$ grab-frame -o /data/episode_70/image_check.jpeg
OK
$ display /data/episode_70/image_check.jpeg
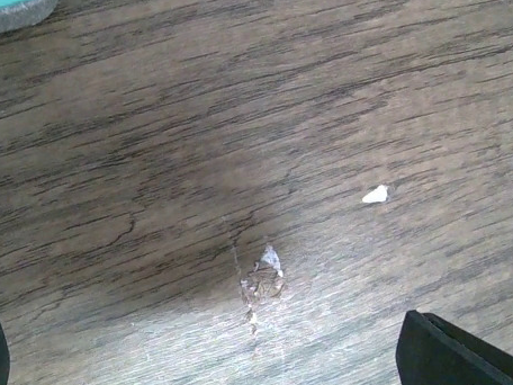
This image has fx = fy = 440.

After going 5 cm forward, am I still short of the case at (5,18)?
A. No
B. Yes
A

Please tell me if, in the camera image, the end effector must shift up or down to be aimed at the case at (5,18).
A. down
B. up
B

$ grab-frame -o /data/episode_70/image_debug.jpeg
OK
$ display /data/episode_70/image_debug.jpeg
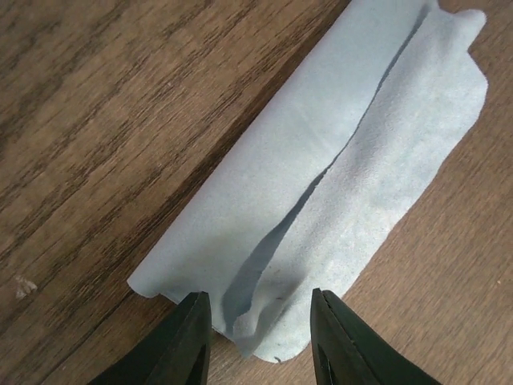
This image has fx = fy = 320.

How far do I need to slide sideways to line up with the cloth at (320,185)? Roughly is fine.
2 cm to the right

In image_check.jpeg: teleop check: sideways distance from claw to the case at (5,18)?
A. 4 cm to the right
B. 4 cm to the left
B

